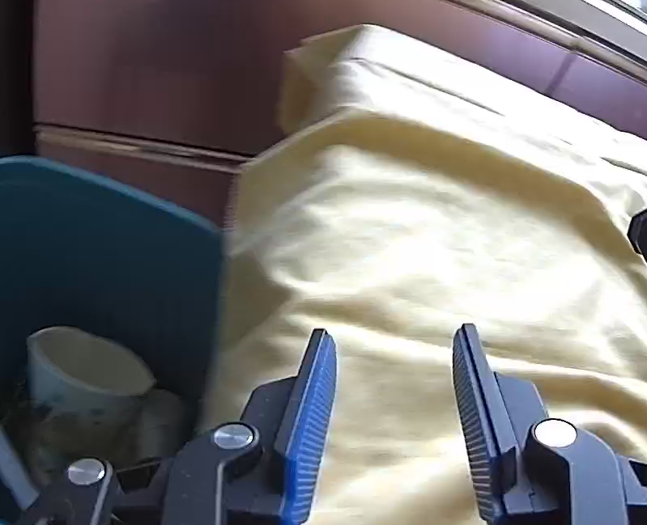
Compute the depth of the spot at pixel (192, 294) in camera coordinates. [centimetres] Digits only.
27.8
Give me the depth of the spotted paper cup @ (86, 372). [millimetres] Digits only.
296
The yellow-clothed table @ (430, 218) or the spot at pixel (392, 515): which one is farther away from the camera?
yellow-clothed table @ (430, 218)
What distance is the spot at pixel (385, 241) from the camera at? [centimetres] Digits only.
21.0
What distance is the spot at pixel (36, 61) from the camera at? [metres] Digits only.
0.530
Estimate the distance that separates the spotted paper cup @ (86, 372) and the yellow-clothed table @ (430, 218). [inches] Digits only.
9.3
